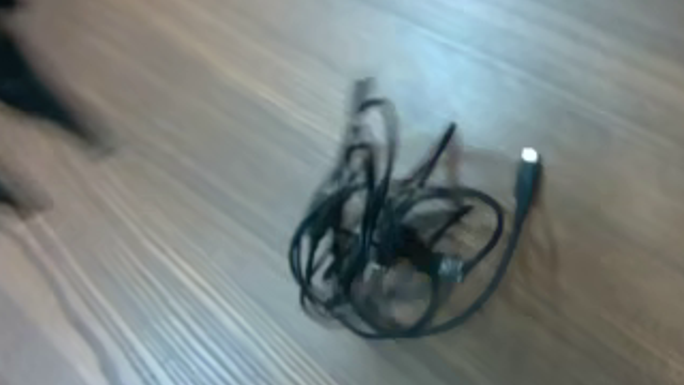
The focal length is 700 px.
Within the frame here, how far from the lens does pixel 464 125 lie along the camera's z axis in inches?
17.37

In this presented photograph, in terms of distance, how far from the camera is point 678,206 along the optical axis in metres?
0.36

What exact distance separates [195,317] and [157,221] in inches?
3.51

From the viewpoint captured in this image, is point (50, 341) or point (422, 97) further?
point (50, 341)

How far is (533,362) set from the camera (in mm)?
388

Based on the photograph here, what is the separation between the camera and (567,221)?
39.2 cm

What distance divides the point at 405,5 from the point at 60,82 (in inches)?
13.97

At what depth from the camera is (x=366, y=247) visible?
0.46 meters

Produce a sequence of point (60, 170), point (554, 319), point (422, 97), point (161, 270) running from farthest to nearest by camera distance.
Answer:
point (60, 170) > point (161, 270) > point (422, 97) > point (554, 319)

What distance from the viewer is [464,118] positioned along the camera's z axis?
17.41 inches

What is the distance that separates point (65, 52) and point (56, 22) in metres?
0.04

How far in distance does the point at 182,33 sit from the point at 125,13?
0.255 ft

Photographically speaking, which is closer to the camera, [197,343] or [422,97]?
[422,97]

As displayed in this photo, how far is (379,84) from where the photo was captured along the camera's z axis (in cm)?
48.4

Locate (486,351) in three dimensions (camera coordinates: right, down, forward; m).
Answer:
(0.087, 0.096, 0.405)

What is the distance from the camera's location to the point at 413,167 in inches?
17.99

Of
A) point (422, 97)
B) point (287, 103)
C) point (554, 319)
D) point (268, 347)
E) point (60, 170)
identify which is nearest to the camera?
point (554, 319)

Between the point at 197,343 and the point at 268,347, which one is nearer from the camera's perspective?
the point at 268,347

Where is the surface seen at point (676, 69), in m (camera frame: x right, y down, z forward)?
(0.190, -0.071, 0.372)

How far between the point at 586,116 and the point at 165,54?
1.193 ft

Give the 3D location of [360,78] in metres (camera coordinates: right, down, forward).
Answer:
(0.015, -0.080, 0.494)

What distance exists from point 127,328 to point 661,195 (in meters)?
0.42

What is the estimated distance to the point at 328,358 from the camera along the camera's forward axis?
1.530 ft
